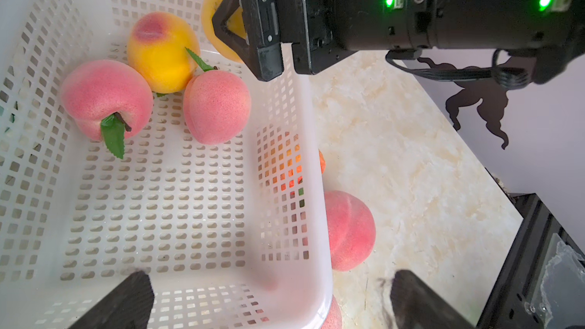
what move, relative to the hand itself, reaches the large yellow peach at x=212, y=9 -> 4.5 centimetres left / 8.2 centimetres up / 17.0 centimetres forward.
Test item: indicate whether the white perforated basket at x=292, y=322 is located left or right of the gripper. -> Right.
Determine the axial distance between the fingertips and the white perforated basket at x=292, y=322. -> 5.1 centimetres.
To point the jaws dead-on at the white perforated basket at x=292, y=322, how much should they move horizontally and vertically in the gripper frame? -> 1.8 centimetres right / 11.0 centimetres down.
